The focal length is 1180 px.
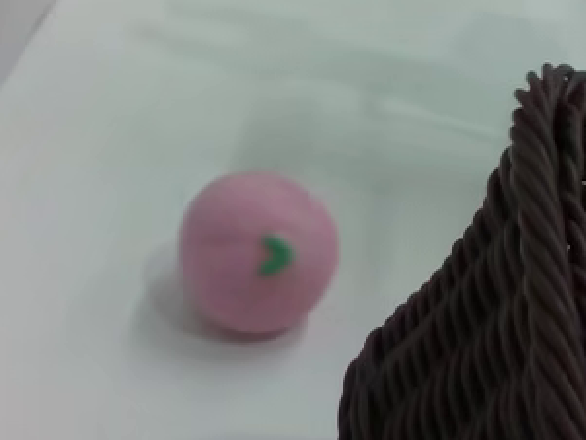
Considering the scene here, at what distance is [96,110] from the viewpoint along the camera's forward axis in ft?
1.97

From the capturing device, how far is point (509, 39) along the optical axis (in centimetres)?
71.2

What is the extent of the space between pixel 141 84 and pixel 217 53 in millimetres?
55

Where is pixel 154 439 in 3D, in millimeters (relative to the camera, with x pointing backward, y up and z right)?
(-441, -81, -51)

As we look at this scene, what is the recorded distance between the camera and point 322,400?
18.34 inches

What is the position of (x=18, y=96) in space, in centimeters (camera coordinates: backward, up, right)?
(-60.1, 6.3, -13.9)

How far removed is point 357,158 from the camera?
23.49 inches

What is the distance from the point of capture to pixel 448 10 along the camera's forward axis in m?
0.73

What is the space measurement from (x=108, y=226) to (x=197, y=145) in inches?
3.09

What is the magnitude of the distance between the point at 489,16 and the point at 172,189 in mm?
274

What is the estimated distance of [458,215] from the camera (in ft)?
1.88

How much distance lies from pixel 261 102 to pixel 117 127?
3.19 inches

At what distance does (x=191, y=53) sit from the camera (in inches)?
25.77

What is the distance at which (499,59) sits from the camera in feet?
2.28

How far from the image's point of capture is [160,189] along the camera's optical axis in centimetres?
55.7

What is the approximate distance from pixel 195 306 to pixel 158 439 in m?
0.07

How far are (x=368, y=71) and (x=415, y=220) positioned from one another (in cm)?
13.3

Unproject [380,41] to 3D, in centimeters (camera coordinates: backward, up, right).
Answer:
(-69.3, 10.5, 5.2)
